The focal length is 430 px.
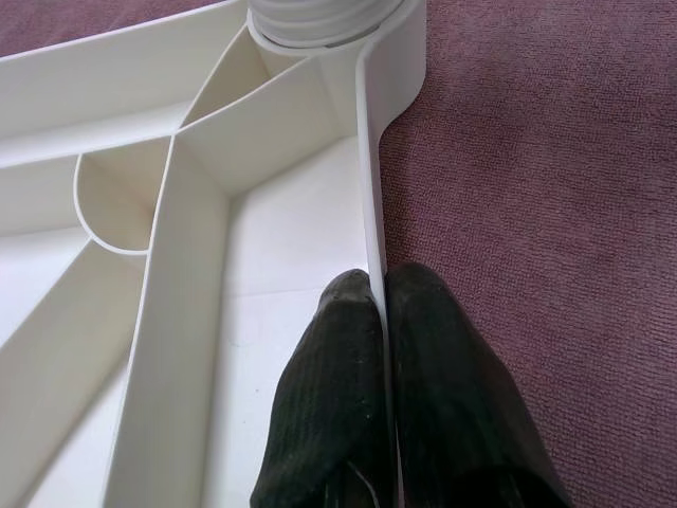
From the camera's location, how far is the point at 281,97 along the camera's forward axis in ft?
0.458

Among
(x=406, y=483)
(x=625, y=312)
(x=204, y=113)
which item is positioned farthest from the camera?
(x=204, y=113)

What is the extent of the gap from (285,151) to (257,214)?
0.025m

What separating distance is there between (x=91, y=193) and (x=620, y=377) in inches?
6.74

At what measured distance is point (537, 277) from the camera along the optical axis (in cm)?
12.1

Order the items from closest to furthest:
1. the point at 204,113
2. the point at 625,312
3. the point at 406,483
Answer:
1. the point at 406,483
2. the point at 625,312
3. the point at 204,113

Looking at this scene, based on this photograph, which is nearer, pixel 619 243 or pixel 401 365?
pixel 401 365

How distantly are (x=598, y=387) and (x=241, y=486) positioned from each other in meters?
0.096

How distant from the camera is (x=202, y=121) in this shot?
0.141 metres

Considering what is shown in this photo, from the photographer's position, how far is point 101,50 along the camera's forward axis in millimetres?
195

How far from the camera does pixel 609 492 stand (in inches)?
3.73

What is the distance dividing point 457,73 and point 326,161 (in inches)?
2.45

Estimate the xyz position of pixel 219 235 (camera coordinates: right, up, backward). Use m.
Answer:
(-0.044, 0.008, -0.153)

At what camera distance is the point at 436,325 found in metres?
0.066

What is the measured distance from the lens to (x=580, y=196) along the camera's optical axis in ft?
0.417

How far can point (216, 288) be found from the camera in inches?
5.74

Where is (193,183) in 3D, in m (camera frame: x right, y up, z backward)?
(-0.051, 0.025, -0.147)

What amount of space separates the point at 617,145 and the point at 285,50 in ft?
0.352

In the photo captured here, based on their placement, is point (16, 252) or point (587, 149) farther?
point (16, 252)

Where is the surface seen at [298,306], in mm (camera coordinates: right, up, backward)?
(-14, -16, -136)

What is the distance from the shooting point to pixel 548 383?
0.108m

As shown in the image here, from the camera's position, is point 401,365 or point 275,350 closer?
point 401,365

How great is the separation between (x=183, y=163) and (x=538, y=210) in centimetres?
11.6
